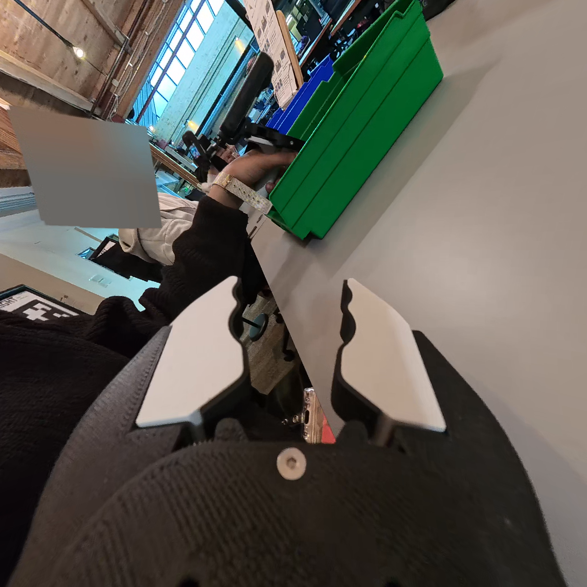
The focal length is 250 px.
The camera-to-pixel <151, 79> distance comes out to 195 in.
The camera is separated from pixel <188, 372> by 3 in.
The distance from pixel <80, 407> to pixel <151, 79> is 275 in.
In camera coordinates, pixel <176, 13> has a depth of 174 in.
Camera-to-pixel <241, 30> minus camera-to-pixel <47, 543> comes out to 188 in.
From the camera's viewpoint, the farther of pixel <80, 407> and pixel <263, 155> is pixel <263, 155>.
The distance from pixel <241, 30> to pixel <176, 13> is 45 in.
